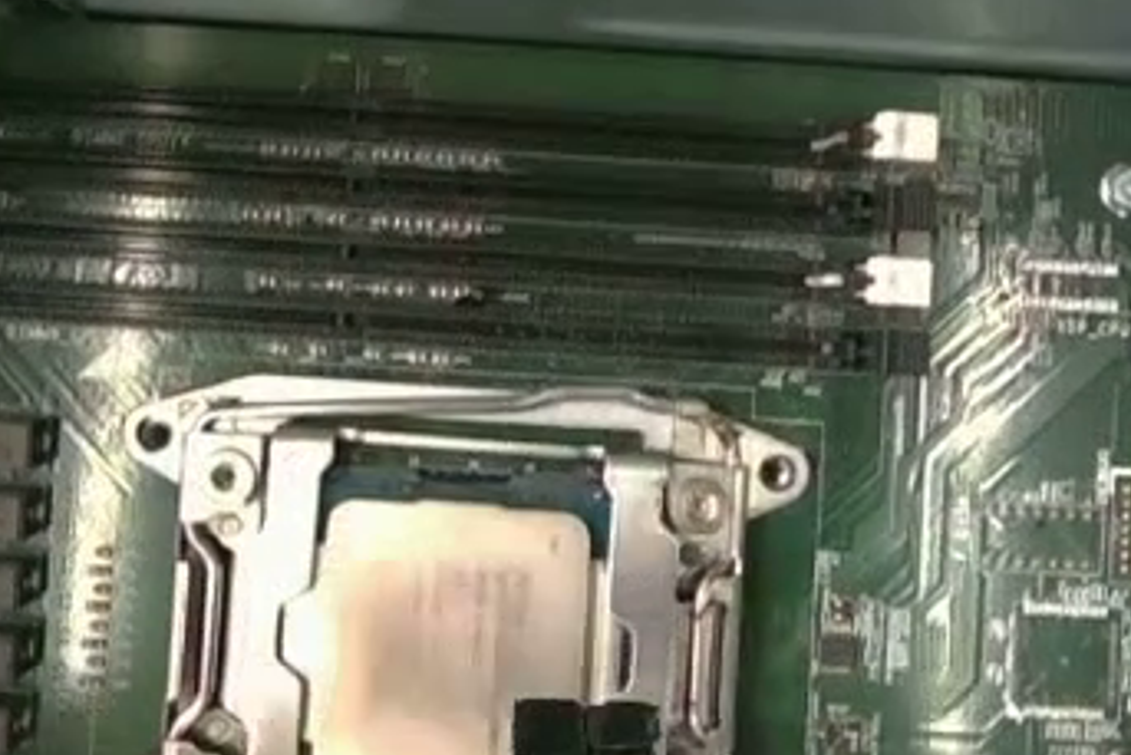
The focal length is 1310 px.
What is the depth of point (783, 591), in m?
0.197
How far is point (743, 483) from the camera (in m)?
0.193
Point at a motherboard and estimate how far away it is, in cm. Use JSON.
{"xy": [4, 433], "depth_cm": 19.1}
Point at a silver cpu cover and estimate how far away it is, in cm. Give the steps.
Location: (364, 637)
Endpoints: (176, 620), (737, 642)
Size in pixels = sqrt((737 - 176)^2 + (642 - 620)^2) = 561 px
Actual size: about 8.2 cm
Distance = focal length * actual size / size in pixels = 1310 * 8.2 / 561 = 19.1 cm
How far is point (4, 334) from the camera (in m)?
0.198
